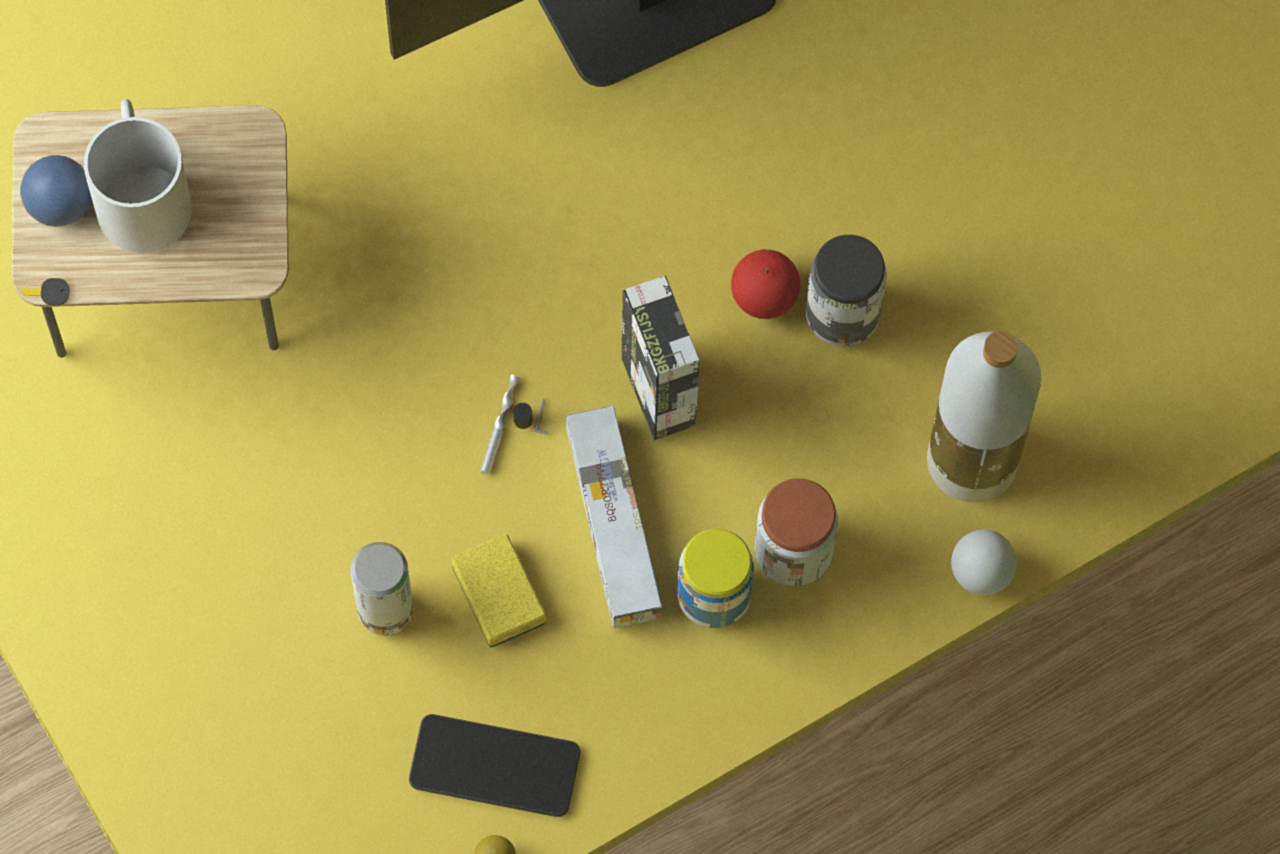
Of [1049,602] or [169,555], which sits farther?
[1049,602]

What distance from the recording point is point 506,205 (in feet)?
14.235

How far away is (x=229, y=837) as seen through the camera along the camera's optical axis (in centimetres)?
412.4

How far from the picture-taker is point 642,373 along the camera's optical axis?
13.694 ft

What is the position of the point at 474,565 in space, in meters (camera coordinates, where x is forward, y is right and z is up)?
(4.186, -0.157, -0.131)

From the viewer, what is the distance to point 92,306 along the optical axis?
14.105 ft

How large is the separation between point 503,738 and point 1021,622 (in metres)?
1.098

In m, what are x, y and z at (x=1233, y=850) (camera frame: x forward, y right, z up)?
(5.001, 0.672, -0.479)

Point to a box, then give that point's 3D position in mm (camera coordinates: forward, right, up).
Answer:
(659, 357), at (4091, 18, 64)

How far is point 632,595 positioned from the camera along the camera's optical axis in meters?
4.167

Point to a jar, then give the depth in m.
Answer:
(796, 532), 4.109 m

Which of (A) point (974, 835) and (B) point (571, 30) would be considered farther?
(A) point (974, 835)

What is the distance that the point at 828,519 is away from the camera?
13.496 feet

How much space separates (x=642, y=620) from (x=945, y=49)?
0.669 metres

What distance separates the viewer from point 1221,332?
4.302m

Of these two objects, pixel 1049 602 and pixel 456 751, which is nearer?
pixel 456 751

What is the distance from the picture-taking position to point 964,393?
13.172ft

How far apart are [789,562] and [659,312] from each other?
0.871 feet

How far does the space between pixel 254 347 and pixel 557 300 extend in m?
0.298
